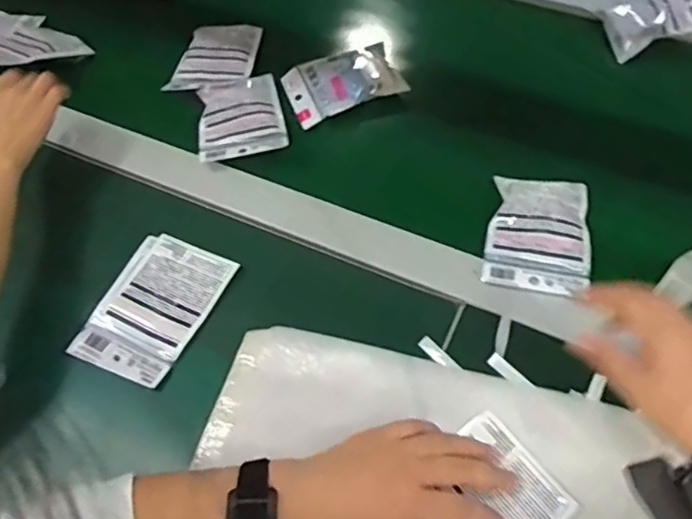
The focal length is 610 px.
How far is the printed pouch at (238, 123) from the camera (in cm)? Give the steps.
Endpoints: (197, 132), (283, 112)
Real size ~ 9.9 cm
Size in the image = sqrt((283 - 197)**2 + (132 - 112)**2) = 88 px
Distance from the camera = focal length * real size / size in the image = 610 * 9.9 / 88 = 68.6 cm
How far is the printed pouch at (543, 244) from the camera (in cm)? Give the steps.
Endpoints: (536, 180), (536, 291)
Real size ~ 10.9 cm
Size in the image = 291 - 180 = 111 px
Distance from the camera = focal length * real size / size in the image = 610 * 10.9 / 111 = 59.9 cm
